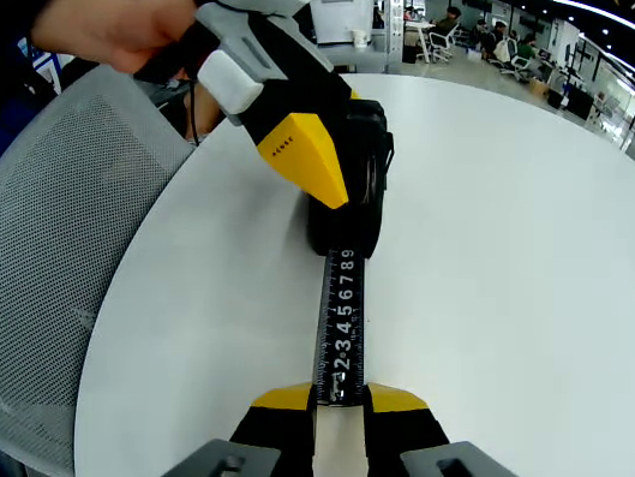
width across the black tape measure @ (340, 361) (centimeters): 2.4
the black tape measure @ (340, 361) range from camera (centimeters): 12.0
